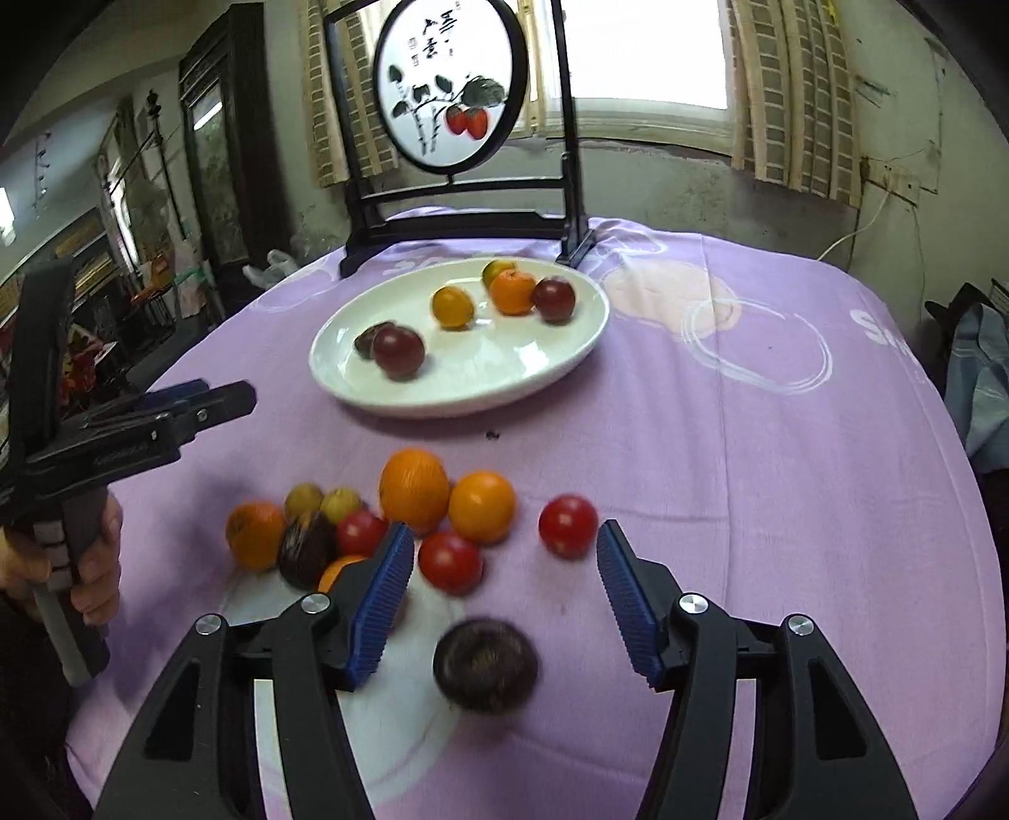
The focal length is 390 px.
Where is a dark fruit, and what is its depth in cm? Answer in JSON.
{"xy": [484, 666], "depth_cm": 12.6}
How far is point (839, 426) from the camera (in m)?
0.206
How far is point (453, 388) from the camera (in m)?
0.282
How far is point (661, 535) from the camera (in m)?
0.185
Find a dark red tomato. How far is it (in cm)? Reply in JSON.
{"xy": [398, 351], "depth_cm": 27.4}
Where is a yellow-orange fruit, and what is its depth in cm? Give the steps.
Position in the image: (453, 306)
Edge pixels: (431, 308), (475, 308)
Size in pixels = 475 − 431 = 44 px
Actual size ≈ 3.8 cm
Distance = focal length × actual size / size in pixels = 390 × 3.8 / 44 = 33.7 cm
